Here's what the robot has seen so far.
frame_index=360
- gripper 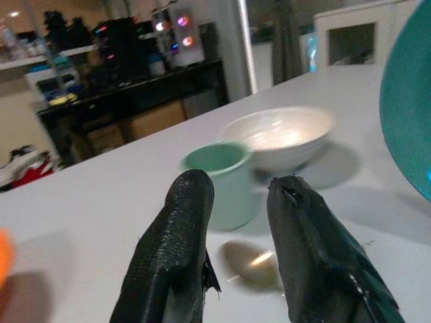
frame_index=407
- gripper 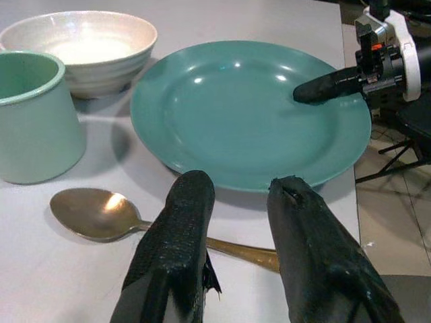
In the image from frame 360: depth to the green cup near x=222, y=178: 283 mm
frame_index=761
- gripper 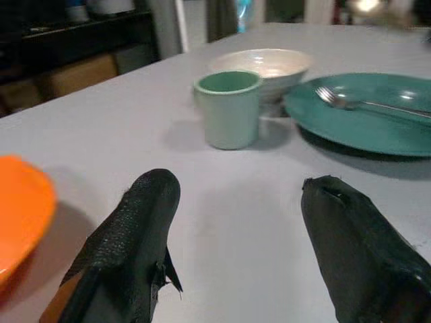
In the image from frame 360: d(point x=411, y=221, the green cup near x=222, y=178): 193 mm
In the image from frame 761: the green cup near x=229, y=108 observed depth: 311 mm
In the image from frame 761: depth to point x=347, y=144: 285 mm
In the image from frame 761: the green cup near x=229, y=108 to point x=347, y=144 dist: 133 mm
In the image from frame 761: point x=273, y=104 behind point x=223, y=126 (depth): 101 mm
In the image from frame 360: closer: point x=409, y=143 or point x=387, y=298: point x=387, y=298
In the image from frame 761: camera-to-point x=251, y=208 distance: 266 mm
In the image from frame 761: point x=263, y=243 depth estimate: 231 mm
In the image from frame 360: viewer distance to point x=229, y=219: 310 mm
